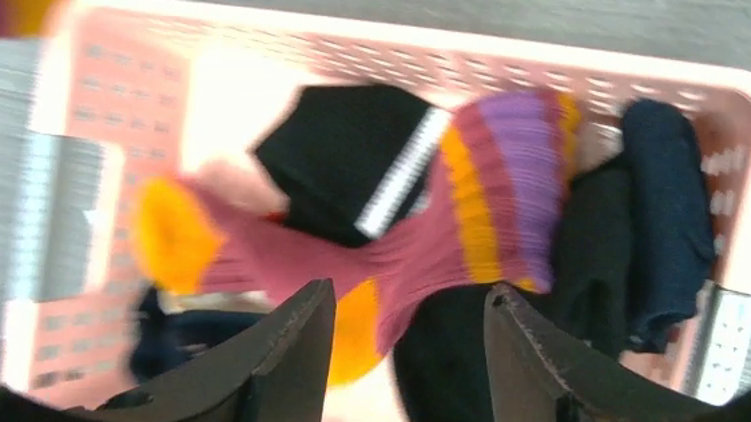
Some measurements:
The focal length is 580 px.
[request] Along the line the hand is pointing, how far ahead of the fingertips does the maroon sock at (432, 219) lie?
[reply] 55 mm
